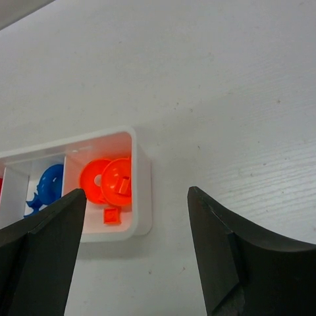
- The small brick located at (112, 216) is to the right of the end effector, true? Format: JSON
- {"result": false}
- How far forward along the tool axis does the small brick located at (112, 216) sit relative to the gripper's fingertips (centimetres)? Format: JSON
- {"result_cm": 4.4}
